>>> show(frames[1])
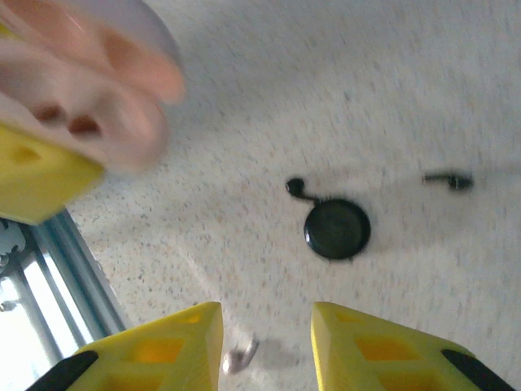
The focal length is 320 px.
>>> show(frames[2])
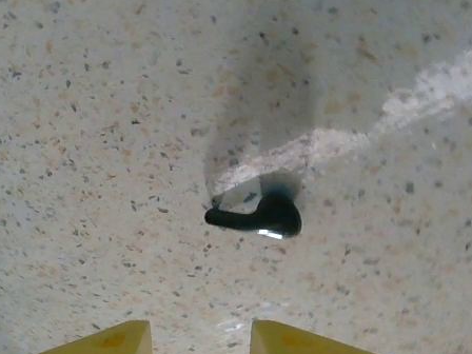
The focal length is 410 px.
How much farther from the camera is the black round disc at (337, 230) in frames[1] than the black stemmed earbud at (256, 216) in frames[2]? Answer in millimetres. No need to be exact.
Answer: 103 millimetres.
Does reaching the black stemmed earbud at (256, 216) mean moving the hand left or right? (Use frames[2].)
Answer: Right.
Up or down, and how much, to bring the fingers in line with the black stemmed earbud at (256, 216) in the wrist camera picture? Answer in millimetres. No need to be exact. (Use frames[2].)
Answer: Up 6 millimetres.
